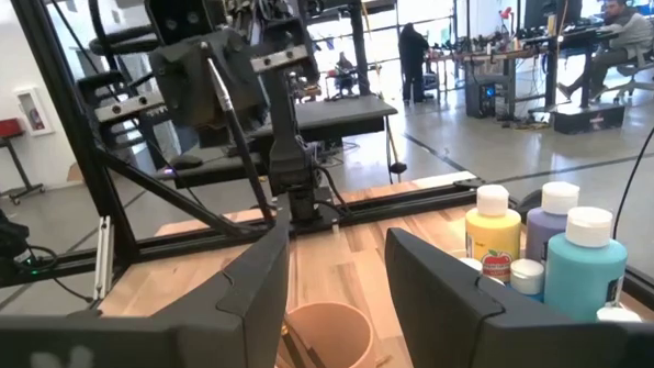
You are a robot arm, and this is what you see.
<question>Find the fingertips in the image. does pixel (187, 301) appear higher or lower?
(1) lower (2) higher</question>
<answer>1</answer>
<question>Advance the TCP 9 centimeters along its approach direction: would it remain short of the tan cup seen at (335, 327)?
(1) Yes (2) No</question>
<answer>1</answer>
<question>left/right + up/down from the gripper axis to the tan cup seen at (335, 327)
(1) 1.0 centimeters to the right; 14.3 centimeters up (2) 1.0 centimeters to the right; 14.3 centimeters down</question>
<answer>2</answer>
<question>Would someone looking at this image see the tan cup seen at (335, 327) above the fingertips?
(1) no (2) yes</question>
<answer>1</answer>
